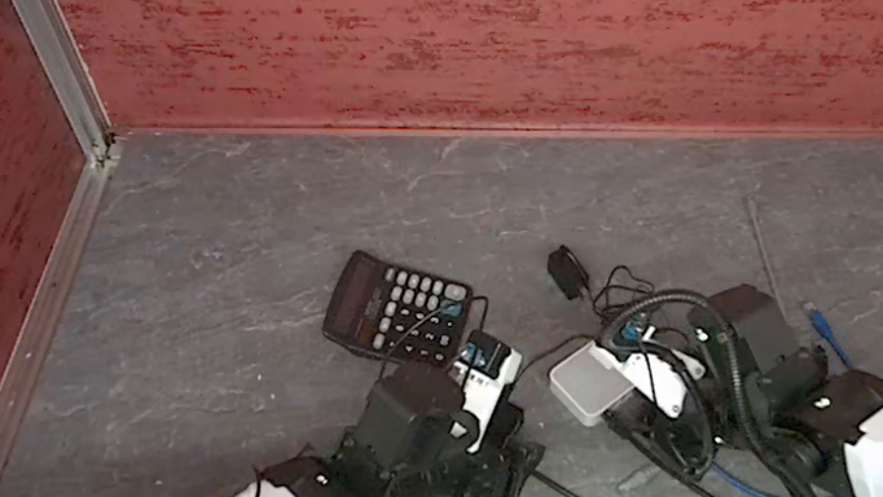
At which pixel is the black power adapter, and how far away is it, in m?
(565, 268), 1.062 m
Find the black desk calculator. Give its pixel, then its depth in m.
(380, 307), 1.037 m
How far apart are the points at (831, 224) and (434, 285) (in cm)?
49.7
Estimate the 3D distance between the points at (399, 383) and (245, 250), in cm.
50.1
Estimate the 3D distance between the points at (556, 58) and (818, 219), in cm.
38.2
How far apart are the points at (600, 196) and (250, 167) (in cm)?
44.9
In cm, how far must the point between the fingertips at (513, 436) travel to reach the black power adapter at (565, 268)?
25.0
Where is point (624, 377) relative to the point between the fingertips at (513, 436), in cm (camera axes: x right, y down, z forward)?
9.2, -6.9, -8.7
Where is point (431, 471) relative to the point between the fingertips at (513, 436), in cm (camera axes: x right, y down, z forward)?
-6.5, -0.4, -13.9
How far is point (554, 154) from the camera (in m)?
1.234
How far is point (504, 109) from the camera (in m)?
1.254
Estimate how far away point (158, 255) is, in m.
1.113
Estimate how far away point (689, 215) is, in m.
1.159
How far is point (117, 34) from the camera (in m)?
1.152
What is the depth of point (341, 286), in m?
1.038
